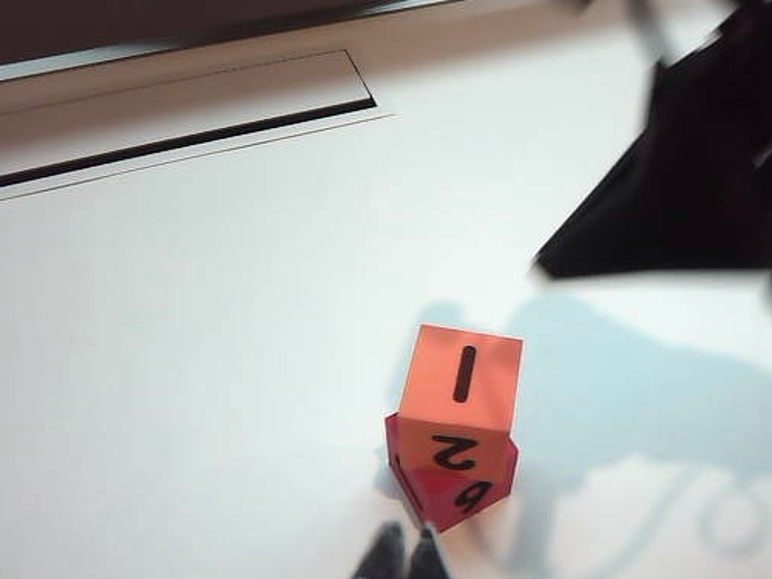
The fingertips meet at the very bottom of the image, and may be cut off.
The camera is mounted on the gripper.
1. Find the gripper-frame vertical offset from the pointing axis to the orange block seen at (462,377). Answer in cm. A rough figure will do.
down: 12
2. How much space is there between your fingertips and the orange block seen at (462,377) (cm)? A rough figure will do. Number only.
23
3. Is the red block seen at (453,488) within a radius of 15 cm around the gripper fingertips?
No.
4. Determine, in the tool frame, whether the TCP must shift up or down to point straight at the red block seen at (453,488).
down
